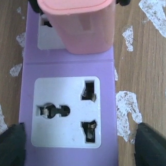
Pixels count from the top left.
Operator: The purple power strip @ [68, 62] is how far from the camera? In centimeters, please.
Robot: That's 10.4 cm.
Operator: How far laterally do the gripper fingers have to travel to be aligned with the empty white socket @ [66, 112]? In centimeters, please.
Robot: 0.6 cm left, approximately.
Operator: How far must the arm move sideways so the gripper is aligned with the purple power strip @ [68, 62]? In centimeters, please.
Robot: That's 0.6 cm left.
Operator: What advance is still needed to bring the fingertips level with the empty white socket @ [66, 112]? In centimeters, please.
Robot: The empty white socket @ [66, 112]: 0.8 cm.
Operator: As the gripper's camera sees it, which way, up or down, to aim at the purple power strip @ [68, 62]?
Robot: Up, toward the purple power strip @ [68, 62].
